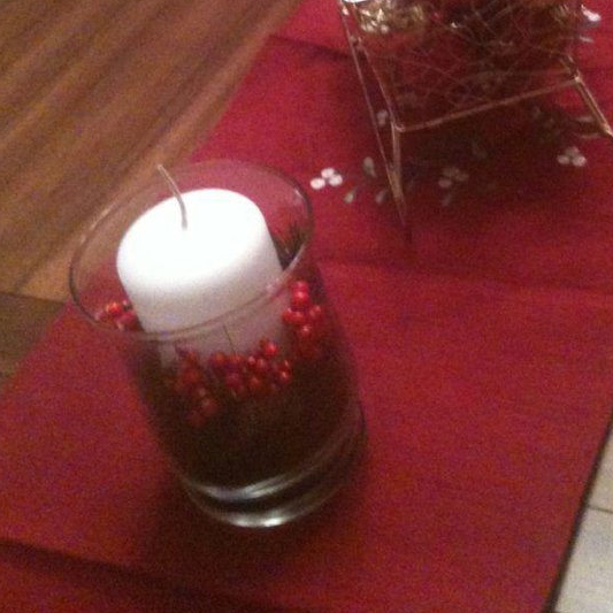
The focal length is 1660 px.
Of the surface at (12,280) and the surface at (262,186), the one with the larger depth is the surface at (12,280).
From the viewpoint of this photo, the white pillar candle at pixel (196,259) is 78.5 cm away.
Measured point to point, the glass candle holder at pixel (239,344) and the surface at (610,426) are 19.7 cm apart.
The Euclidean distance from the surface at (262,186) to the surface at (595,344) measures 19.5 cm.
The estimated distance from the red berry garland at pixel (234,365) to the surface at (12,280) is 28.4 cm.
From where the picture was taken, the glass candle holder at pixel (239,344) is about 78.3 cm away.
The image puts the red berry garland at pixel (234,365) at a depth of 77.9 cm.
The estimated depth of the surface at (595,344) from the camera is 87.9 cm.
